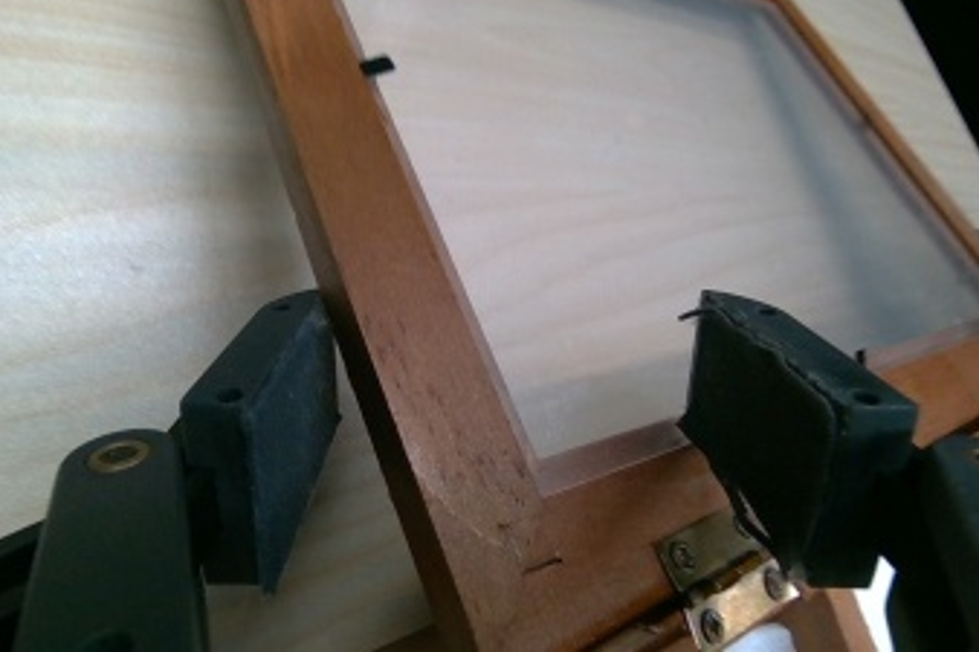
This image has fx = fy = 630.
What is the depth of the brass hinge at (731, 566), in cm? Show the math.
Real size ≈ 1.3 cm
Endpoints: (682, 600), (761, 547)
Apparent size = √((761 - 682)² + (600 - 547)²) = 95 px
Distance from the camera = focal length × real size / apparent size = 630 × 1.3 / 95 = 8.6 cm
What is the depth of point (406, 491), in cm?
6.9
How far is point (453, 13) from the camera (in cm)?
18.0
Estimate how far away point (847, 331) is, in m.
0.24
